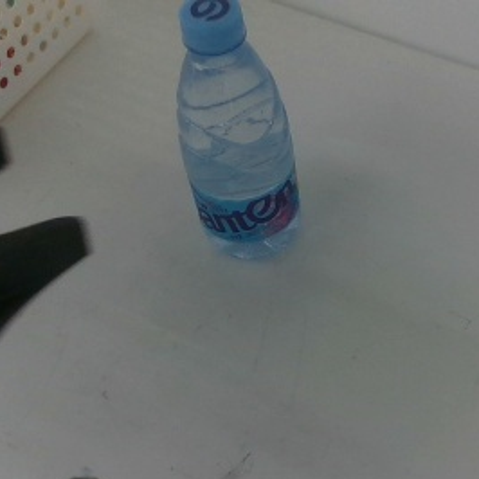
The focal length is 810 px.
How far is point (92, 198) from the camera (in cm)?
56.7
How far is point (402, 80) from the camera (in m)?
0.63
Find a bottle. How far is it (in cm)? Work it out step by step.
Position in the image: (238, 146)
Edges: (179, 133), (288, 120)
Span in the image = √((288 − 179)² + (133 − 120)²) = 110 px
Actual span ≈ 6.3 cm
Distance from the camera = focal length × actual span ÷ span in the image = 810 × 6.3 ÷ 110 = 46.4 cm
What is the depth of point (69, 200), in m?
0.57
